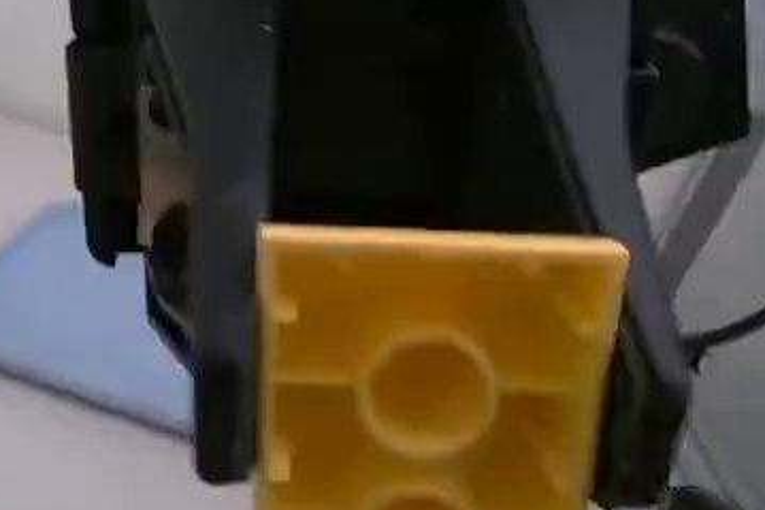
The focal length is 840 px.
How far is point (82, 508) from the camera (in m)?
0.457
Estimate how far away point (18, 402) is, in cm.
51.7
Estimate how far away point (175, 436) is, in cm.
54.3
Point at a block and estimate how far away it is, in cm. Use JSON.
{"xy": [429, 461], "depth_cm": 6.9}
